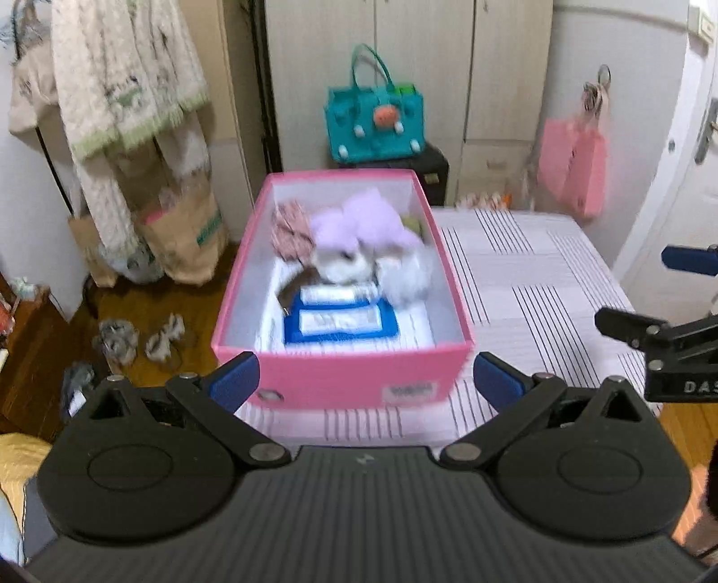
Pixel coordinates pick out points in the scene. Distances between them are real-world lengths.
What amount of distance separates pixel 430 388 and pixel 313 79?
1.03 m

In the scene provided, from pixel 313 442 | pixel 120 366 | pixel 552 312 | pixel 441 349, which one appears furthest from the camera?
pixel 120 366

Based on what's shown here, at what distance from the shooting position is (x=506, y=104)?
109.3cm

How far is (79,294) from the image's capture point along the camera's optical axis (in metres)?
1.09

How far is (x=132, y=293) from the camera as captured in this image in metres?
1.29

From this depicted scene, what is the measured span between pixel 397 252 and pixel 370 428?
0.20 metres

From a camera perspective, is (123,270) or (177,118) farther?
(123,270)

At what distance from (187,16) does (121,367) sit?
1.32 m

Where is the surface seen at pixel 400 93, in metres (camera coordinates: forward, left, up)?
(0.959, -0.121, 0.589)

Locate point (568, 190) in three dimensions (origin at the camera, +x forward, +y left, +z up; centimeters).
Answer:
(95.5, -69.9, 29.2)

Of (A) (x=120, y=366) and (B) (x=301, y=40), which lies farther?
(A) (x=120, y=366)

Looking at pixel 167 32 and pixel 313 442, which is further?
pixel 167 32

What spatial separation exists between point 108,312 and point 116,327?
0.19 m

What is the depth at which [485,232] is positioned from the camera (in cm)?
52.8

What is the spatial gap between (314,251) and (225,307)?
158mm

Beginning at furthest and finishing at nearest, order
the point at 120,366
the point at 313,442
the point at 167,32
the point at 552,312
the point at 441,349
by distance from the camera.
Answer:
the point at 120,366
the point at 167,32
the point at 552,312
the point at 313,442
the point at 441,349

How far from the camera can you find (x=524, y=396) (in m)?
0.08

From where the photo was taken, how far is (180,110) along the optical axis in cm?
87.3

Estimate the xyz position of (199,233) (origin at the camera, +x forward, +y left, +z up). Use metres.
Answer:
(1.078, 0.576, 0.152)

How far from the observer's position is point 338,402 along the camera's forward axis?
0.29 metres

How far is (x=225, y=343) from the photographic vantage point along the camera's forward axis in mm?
256

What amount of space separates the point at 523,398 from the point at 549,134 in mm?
1230

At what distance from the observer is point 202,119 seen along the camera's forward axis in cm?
107.3
